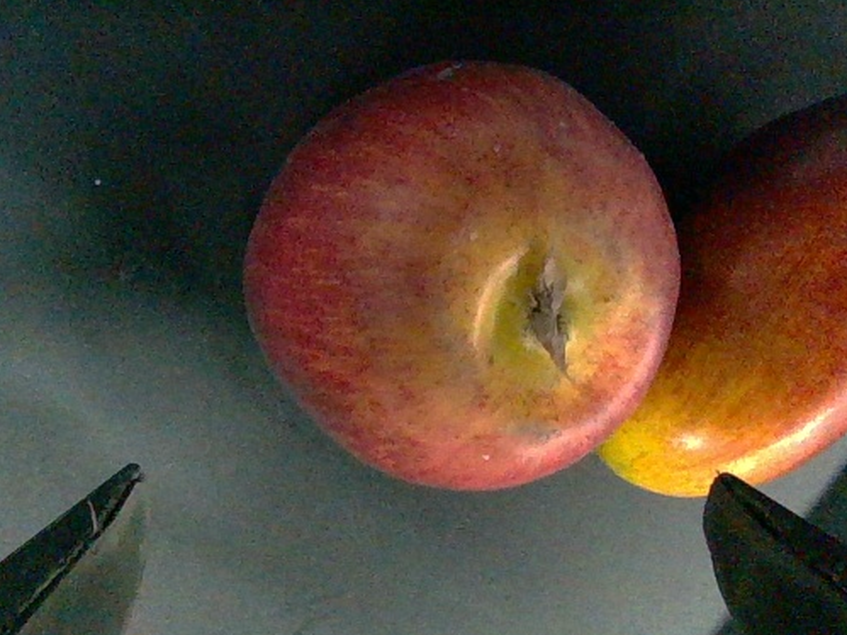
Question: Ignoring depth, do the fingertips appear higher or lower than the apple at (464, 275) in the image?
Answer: lower

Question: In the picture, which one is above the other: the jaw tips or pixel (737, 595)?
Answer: the jaw tips

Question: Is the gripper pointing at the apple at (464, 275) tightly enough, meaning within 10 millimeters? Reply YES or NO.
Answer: NO

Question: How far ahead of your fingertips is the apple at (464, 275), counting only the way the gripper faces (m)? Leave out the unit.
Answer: 0.013

